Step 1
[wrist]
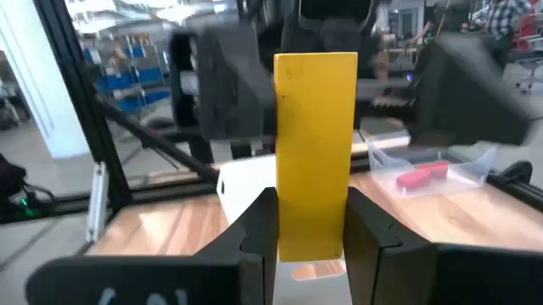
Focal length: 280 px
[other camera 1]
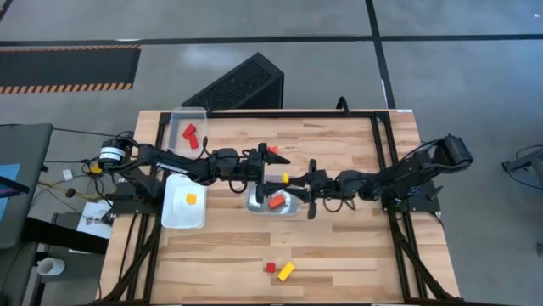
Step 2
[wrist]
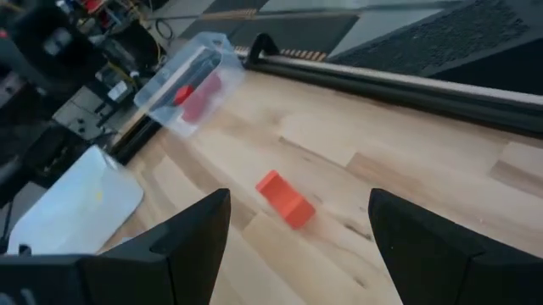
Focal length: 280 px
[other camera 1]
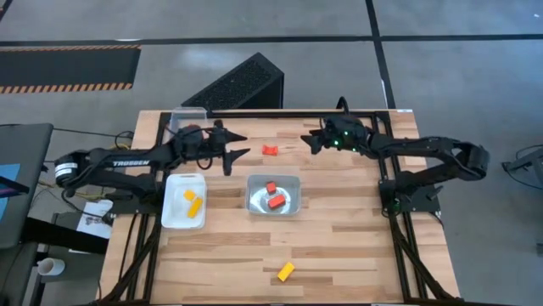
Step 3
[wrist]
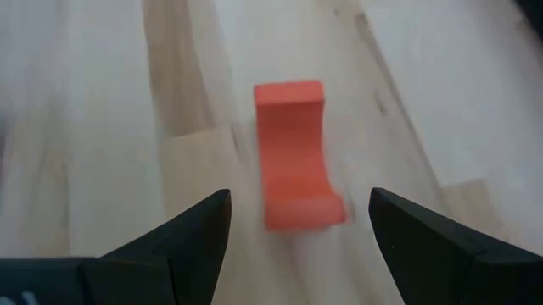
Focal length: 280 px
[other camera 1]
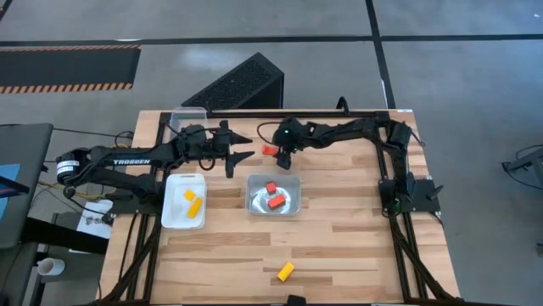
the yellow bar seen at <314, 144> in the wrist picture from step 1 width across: 1 in
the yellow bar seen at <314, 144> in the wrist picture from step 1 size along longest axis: 3 in
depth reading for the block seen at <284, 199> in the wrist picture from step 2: 12 in
